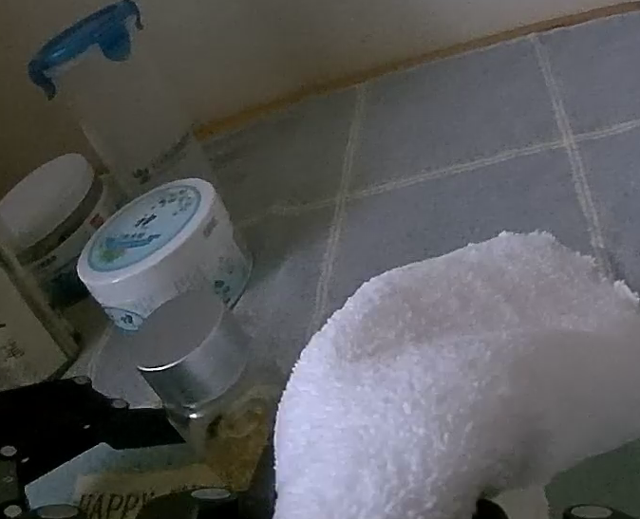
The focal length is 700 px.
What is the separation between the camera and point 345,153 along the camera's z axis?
1.659 ft

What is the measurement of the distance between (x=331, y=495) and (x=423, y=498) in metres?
0.012

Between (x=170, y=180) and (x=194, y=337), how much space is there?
0.235 meters

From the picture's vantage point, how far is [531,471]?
0.101 meters

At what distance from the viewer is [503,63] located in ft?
1.704

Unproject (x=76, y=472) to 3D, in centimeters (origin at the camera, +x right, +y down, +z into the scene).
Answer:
(-12.9, 11.1, 34.7)

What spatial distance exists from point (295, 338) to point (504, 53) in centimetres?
30.8

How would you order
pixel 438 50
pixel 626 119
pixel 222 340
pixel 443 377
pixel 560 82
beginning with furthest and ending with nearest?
pixel 438 50 > pixel 560 82 > pixel 626 119 > pixel 222 340 > pixel 443 377

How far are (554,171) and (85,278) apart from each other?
27.4 centimetres

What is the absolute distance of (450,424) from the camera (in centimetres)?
9.5

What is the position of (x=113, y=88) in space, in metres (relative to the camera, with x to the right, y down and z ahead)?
(-0.132, -0.111, 0.436)

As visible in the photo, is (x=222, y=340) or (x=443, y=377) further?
(x=222, y=340)

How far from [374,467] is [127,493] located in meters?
0.266

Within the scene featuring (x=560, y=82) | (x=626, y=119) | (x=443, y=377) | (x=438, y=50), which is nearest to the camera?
(x=443, y=377)

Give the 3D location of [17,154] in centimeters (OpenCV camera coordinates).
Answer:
(-30.8, -11.1, 67.7)

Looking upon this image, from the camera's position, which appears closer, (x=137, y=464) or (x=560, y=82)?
(x=137, y=464)

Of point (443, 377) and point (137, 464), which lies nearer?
point (443, 377)

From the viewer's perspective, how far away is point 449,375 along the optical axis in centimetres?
10.0

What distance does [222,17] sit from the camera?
579 mm

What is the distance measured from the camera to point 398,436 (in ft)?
0.309

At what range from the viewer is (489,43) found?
553 mm

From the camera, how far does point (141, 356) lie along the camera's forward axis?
26.9cm

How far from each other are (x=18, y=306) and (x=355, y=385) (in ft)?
1.167
